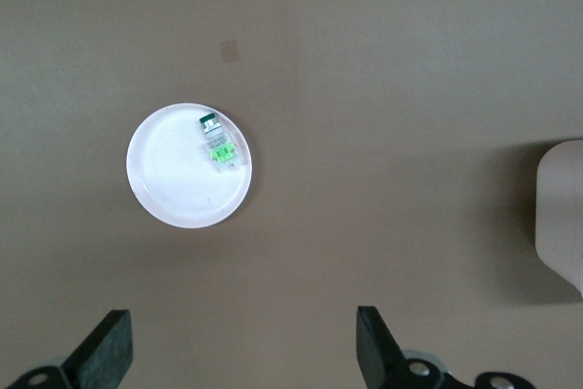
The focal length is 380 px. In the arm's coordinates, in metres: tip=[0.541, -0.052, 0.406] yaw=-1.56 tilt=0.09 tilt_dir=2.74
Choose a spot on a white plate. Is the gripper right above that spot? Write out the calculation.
White plate: pixel (176, 182)
Spot straight below the gripper: (273, 167)
Error right in the picture ≈ -0.147 m
Error up in the picture ≈ -0.021 m
Picture right, in the arm's axes = (cos(yaw), sin(yaw)) = (cos(-1.56), sin(-1.56)) = (0.011, -1.000)
Picture up, in the arm's axes = (-sin(yaw), cos(yaw)) = (1.000, 0.011)
Move = error right × picture right + error up × picture up = -0.147 × (0.011, -1.000) + (-0.021) × (1.000, 0.011) = (-0.023, 0.147) m
Target = tip + move = (0.541, -0.052) + (-0.023, 0.147) = (0.518, 0.095) m
Distance to move = √((-0.023)² + 0.147²) = 0.149 m
Lined up (within 0.02 m)? 0.149 ≥ 0.02, so no
